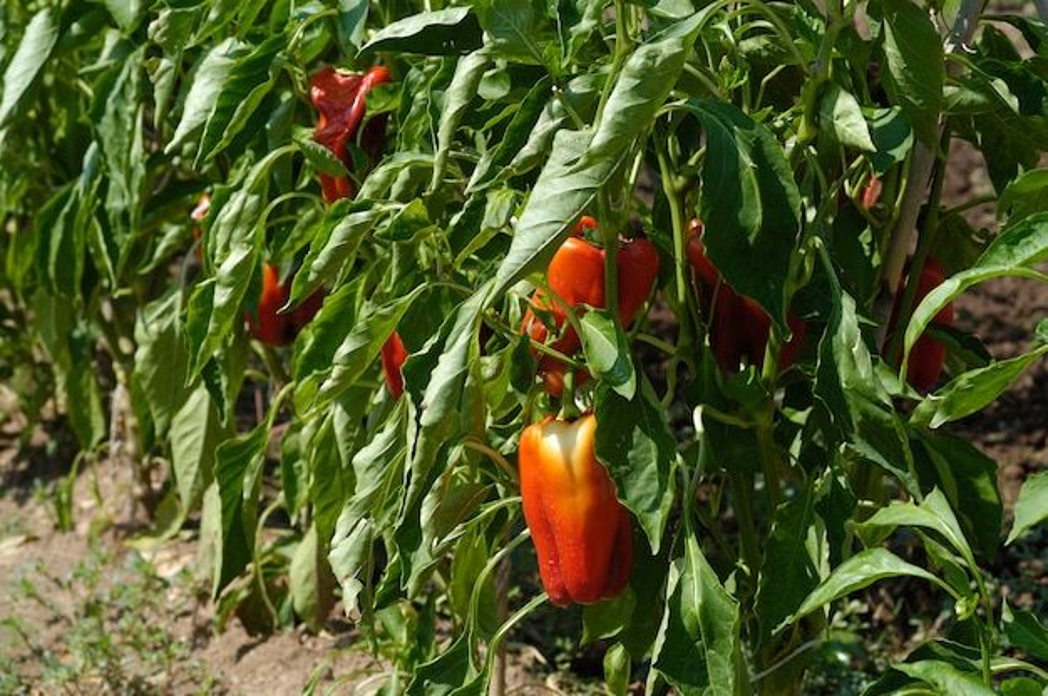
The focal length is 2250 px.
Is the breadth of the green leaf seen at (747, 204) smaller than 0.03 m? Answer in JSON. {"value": false}
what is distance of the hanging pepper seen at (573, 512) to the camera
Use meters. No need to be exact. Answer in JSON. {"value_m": 1.4}
